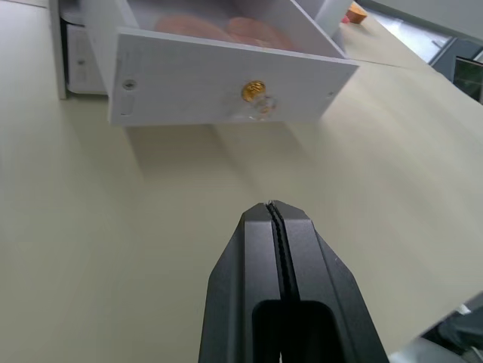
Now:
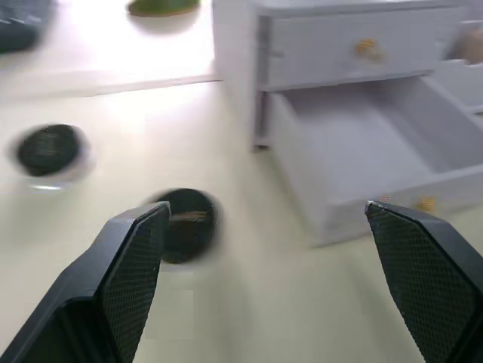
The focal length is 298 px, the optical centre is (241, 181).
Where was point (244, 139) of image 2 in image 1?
[55, 81]
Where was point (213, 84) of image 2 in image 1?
[38, 13]
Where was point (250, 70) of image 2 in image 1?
out of view
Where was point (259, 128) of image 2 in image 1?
[65, 68]
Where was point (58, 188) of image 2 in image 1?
out of view
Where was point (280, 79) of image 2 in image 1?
[84, 10]
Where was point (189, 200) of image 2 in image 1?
out of view
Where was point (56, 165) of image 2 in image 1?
out of view
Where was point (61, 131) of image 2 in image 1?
out of view
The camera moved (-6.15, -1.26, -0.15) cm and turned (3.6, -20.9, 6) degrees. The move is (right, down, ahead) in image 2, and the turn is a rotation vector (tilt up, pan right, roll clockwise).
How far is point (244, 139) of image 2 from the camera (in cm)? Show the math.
Same point in image 1: (55, 81)
Lens distortion: small
Corrected for the turn = (55, 81) rotated by (-3.6, 20.9, -6) degrees = (178, 125)
Parallax in x = 178 − 244 = -66 px
Pixels from centre = 178 − 241 = -63 px
Depth = (focal length × move right − pixels from centre × move ahead) / parallax = (298 × (-6.15) − (-63) × (-0.15)) / (-66) = (-1832.7 − 9.45) / (-66) = -1842.15 / (-66) = 27.9 cm
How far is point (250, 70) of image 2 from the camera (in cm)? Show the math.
Same point in image 1: out of view, so can't triangulate
Depth by eye ≈ 20.7 cm
